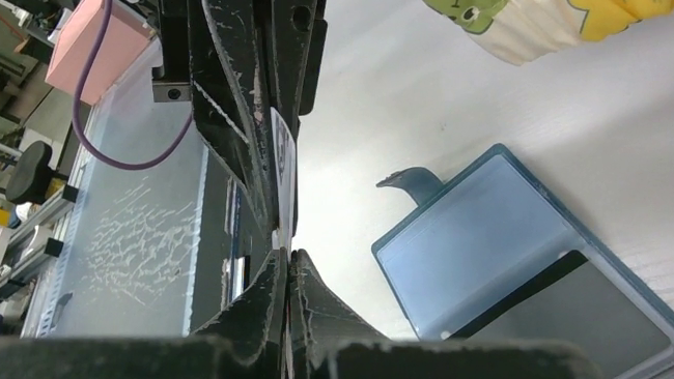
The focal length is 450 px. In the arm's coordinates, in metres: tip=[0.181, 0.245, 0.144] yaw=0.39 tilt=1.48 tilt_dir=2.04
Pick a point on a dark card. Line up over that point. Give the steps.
Dark card: pixel (570, 314)
Where the gripper would land: (460, 340)
Error right in the picture ≈ 0.057 m
Error up in the picture ≈ -0.002 m
Picture right, in the arm's axes = (cos(yaw), sin(yaw)) = (cos(0.39), sin(0.39)) = (0.925, 0.380)
Picture up, in the arm's axes = (-sin(yaw), cos(yaw)) = (-0.380, 0.925)
Move = error right × picture right + error up × picture up = 0.057 × (0.925, 0.380) + (-0.002) × (-0.380, 0.925) = (0.053, 0.020) m
New position = tip + move = (0.181, 0.245) + (0.053, 0.020) = (0.234, 0.265) m
Distance to move = √(0.053² + 0.020²) = 0.057 m
Already lined up (within 0.02 m)? 0.057 ≥ 0.02, so no
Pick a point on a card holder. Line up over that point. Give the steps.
Card holder: pixel (468, 236)
Where the gripper would land: (460, 340)
Error right in the picture ≈ 0.019 m
Error up in the picture ≈ 0.053 m
Picture right, in the arm's axes = (cos(yaw), sin(yaw)) = (cos(0.39), sin(0.39)) = (0.925, 0.380)
Picture up, in the arm's axes = (-sin(yaw), cos(yaw)) = (-0.380, 0.925)
Move = error right × picture right + error up × picture up = 0.019 × (0.925, 0.380) + 0.053 × (-0.380, 0.925) = (-0.003, 0.056) m
New position = tip + move = (0.181, 0.245) + (-0.003, 0.056) = (0.178, 0.301) m
Distance to move = √((-0.003)² + 0.056²) = 0.056 m
Already lined up (within 0.02 m)? 0.056 ≥ 0.02, so no
